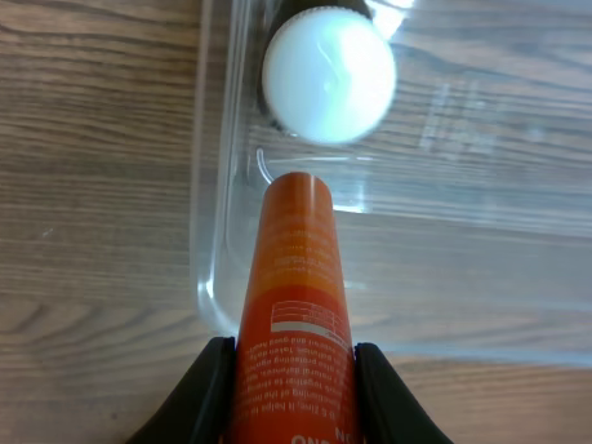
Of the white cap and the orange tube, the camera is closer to the orange tube.
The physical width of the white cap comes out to 0.032 m.
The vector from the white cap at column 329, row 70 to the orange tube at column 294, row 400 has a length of 0.068 m.
